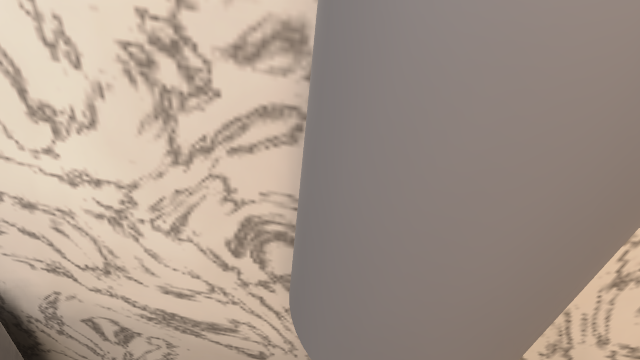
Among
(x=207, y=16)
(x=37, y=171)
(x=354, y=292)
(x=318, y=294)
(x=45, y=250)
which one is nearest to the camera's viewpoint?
(x=354, y=292)

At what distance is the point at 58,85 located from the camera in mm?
455

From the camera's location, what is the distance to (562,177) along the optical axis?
156 millimetres

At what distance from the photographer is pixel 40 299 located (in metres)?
0.734

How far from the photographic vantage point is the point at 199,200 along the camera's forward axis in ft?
1.754

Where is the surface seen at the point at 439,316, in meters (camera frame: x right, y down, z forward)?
(0.091, 0.104, 0.223)

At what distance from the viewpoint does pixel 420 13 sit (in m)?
0.151

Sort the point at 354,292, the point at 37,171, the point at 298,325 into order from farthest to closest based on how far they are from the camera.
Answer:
the point at 37,171, the point at 298,325, the point at 354,292

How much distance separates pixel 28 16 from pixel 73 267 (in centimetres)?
51.7

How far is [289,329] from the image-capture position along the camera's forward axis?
27.16 inches

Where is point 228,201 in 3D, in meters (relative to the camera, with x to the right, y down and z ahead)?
(-0.166, 0.039, 0.529)

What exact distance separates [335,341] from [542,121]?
26.3cm

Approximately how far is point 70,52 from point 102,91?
0.063 metres

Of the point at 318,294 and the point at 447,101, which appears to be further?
the point at 318,294

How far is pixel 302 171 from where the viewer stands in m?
0.307

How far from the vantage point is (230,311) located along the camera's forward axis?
680 millimetres

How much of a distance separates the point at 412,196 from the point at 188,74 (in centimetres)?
38.3

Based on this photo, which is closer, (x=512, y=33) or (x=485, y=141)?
(x=512, y=33)

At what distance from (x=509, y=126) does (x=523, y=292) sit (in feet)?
0.413

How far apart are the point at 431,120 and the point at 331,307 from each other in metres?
0.204

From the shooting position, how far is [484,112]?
5.97 inches

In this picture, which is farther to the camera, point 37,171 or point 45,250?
point 45,250

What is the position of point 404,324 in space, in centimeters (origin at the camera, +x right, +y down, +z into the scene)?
(6.9, 11.8, 23.9)
